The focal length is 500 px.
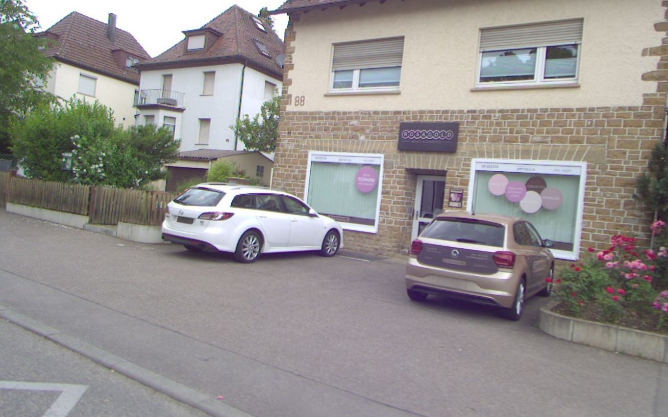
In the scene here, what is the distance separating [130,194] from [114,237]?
3.42ft

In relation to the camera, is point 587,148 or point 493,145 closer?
point 587,148

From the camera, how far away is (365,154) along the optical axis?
1388 centimetres

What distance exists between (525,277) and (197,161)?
16.7 metres

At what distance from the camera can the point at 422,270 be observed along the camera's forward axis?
7254 millimetres

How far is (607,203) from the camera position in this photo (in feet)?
34.3

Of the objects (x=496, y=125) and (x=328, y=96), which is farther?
(x=328, y=96)

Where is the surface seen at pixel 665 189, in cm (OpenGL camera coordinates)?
(623, 34, -921)

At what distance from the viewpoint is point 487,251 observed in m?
6.86

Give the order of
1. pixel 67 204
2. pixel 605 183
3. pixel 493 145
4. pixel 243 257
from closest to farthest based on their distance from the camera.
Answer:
pixel 243 257
pixel 605 183
pixel 493 145
pixel 67 204

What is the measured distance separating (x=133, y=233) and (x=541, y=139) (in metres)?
9.31

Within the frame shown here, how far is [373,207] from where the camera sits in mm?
13891

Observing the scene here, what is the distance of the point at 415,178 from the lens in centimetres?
1353

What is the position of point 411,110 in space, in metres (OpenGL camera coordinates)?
(2.04, 2.47, -13.17)

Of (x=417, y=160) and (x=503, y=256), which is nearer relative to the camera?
(x=503, y=256)

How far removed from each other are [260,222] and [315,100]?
5975mm

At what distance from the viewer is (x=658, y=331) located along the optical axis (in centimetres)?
623

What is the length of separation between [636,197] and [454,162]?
4.04 metres

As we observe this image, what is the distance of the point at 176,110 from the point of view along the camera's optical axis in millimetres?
32354

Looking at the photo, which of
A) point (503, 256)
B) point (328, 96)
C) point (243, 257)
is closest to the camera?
point (503, 256)

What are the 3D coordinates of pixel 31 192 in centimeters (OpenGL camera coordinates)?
(-806, 41, -1376)

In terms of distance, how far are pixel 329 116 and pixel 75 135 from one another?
21.8 ft

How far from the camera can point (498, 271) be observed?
680cm
